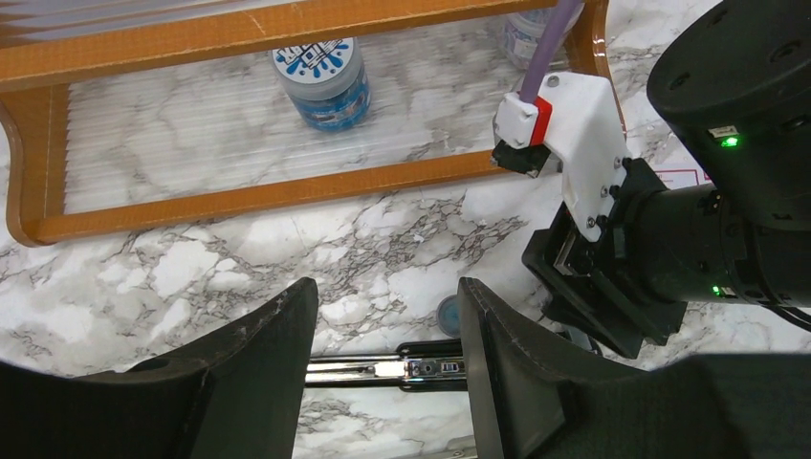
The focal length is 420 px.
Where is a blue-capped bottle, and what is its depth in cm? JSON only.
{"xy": [319, 67], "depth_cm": 29.1}
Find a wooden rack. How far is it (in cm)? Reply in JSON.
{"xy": [43, 66], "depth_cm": 21.4}
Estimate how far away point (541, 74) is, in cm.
18.5
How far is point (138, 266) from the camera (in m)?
0.35
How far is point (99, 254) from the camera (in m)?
0.36
